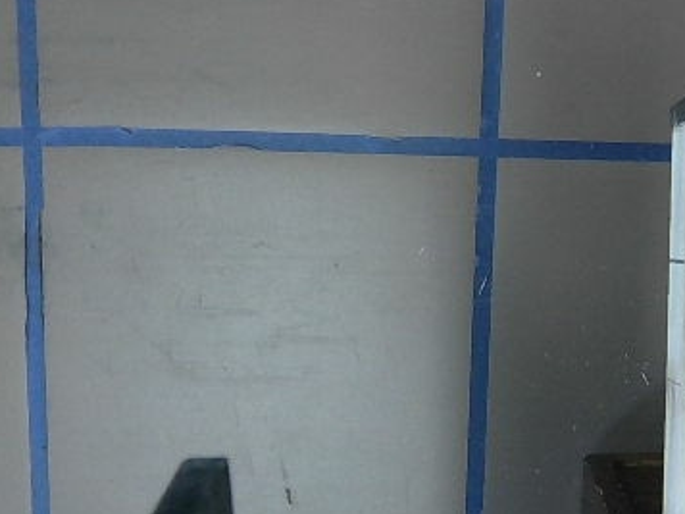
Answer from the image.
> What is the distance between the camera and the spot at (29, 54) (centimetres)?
47.7 cm
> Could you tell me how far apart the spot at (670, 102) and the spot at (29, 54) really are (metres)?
0.328 m
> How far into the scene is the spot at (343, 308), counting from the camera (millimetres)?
476 mm
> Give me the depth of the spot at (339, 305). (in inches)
18.8 in
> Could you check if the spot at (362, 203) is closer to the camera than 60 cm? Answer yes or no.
Yes
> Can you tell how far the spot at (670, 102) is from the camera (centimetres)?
44.4 cm
